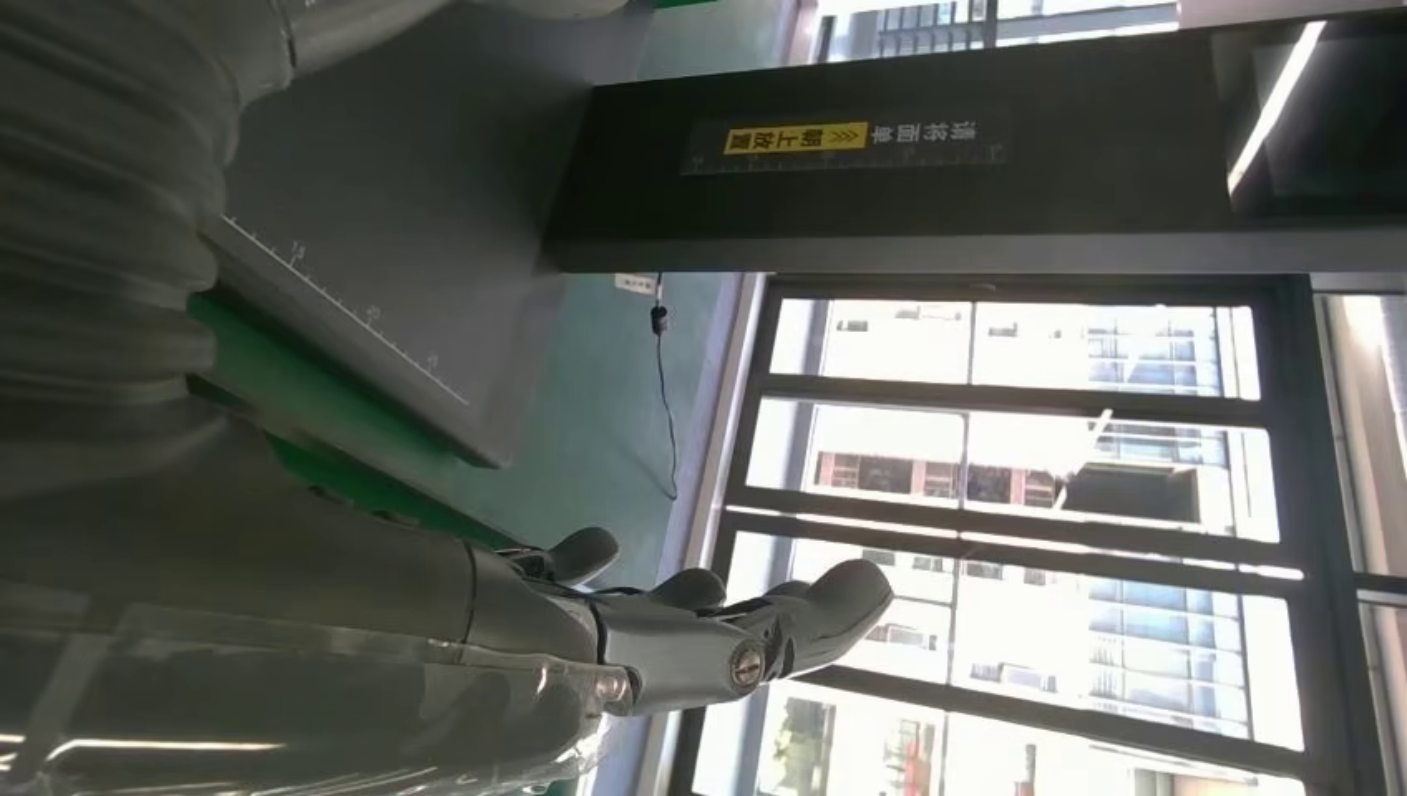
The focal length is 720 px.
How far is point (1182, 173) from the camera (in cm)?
36.7
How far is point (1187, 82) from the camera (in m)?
0.39
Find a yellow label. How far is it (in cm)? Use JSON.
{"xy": [803, 136], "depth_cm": 45.7}
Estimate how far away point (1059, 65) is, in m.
0.42
